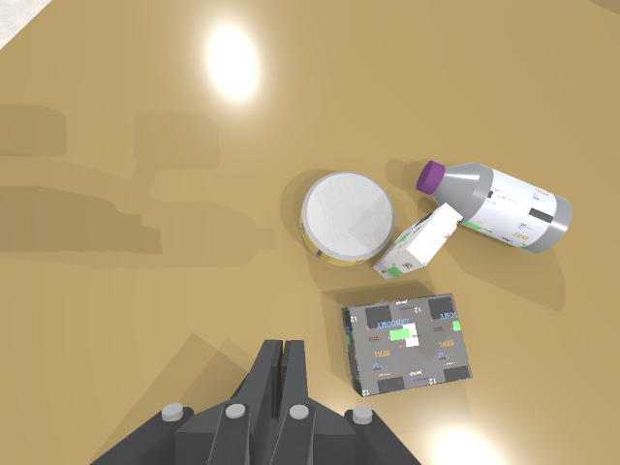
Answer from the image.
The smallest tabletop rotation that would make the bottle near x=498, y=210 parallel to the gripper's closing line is 21 deg.
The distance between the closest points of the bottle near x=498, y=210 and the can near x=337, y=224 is 0.03 metres.
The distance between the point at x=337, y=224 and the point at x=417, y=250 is 0.08 metres.
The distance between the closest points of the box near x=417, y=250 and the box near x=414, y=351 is 0.02 metres.
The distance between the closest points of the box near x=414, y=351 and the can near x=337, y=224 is 0.04 metres.
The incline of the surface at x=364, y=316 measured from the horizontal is 0 deg.
